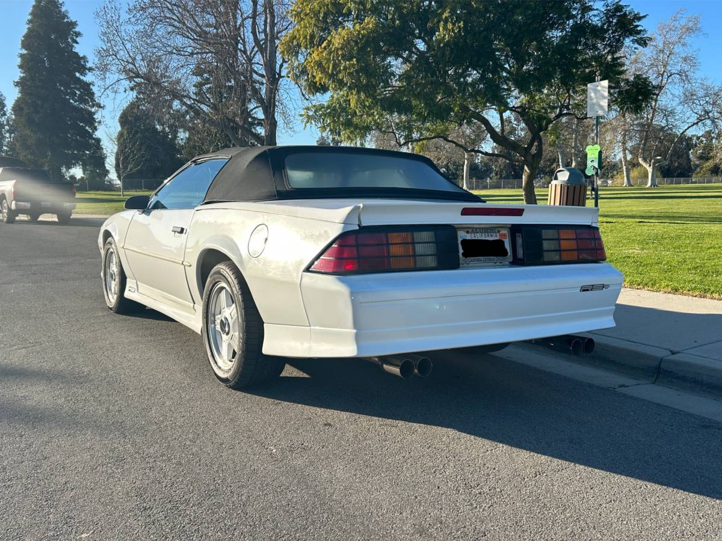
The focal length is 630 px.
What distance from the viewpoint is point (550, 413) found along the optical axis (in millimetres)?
3846

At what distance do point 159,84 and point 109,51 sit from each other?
7.15 feet

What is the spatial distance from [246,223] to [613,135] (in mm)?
56139

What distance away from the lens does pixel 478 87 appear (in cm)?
1524

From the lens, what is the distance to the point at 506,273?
3635mm

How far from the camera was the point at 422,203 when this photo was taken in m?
3.48

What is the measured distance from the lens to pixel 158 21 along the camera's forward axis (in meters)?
20.8

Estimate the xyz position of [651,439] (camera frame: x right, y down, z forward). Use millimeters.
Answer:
(1593, 927, 3469)

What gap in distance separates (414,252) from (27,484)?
2.16 m

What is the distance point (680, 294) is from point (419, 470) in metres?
5.18

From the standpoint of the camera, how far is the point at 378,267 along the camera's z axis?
3.31 meters

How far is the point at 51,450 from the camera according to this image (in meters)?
3.24

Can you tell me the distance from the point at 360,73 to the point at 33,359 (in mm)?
12074

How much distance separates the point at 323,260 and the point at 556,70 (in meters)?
13.4

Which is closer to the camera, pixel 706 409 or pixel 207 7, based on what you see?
pixel 706 409

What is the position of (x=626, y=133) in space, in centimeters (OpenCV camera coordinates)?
(2257, -1165, 5394)

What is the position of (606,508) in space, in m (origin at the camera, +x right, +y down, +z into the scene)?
(1.05, 1.02, 2.72)

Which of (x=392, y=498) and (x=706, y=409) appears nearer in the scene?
(x=392, y=498)

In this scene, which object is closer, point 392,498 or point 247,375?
point 392,498

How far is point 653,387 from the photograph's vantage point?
4.43 m

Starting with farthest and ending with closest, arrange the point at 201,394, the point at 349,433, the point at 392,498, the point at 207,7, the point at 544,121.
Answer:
the point at 207,7 → the point at 544,121 → the point at 201,394 → the point at 349,433 → the point at 392,498

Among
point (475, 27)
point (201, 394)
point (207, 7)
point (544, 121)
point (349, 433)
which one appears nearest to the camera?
point (349, 433)

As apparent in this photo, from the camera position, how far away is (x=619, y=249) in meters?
10.7
